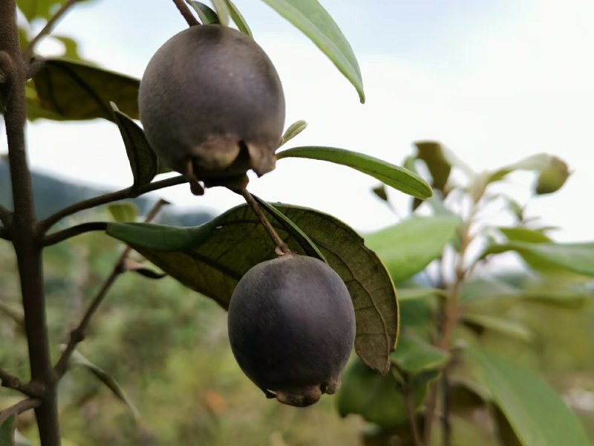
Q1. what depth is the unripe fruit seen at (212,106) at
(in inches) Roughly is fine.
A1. 3 inches.

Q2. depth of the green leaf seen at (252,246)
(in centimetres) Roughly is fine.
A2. 11 centimetres.

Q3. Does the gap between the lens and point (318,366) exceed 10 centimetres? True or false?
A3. false

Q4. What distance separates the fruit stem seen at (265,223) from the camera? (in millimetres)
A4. About 94 millimetres.

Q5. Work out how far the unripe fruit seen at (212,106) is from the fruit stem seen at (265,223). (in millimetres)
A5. That's roughly 17 millimetres.

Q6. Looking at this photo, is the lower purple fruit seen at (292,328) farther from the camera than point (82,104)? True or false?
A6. false

